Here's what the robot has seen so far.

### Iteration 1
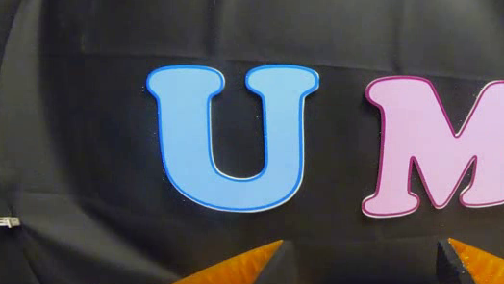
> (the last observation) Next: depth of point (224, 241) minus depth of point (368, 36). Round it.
approx. 15cm
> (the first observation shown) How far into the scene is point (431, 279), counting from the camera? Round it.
approx. 56cm

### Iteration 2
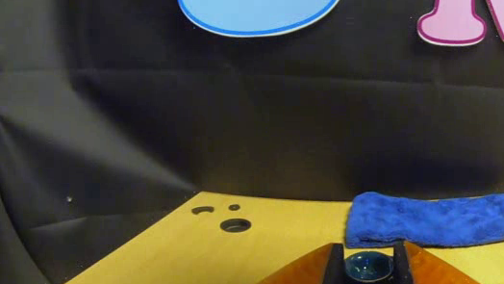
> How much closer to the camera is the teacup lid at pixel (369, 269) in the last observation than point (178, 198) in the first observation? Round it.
48cm
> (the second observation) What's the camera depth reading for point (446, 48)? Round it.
approx. 35cm

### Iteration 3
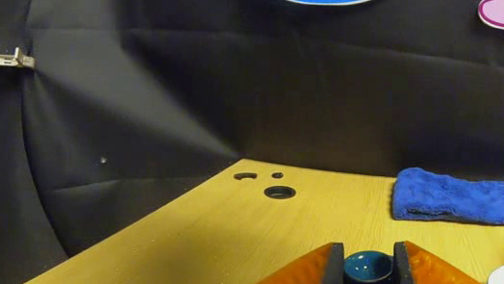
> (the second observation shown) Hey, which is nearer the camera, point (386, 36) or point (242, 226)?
point (386, 36)

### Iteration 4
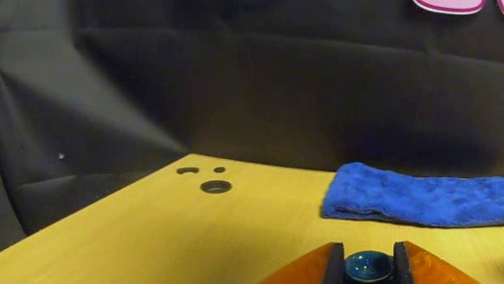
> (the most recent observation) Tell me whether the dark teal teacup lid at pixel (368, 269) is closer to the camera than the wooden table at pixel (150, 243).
yes
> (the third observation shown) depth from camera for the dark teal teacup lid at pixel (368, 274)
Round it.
approx. 12cm

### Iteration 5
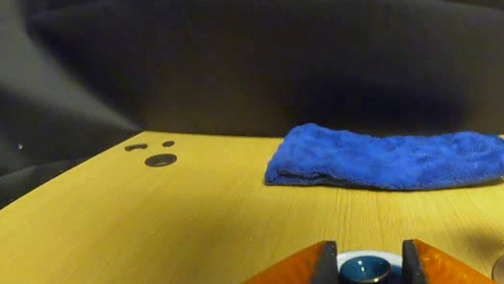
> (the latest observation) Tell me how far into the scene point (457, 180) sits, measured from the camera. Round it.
approx. 28cm
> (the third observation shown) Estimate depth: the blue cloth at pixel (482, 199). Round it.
approx. 37cm
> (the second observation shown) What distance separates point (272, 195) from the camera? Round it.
approx. 60cm
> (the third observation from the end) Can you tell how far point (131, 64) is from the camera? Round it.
approx. 60cm
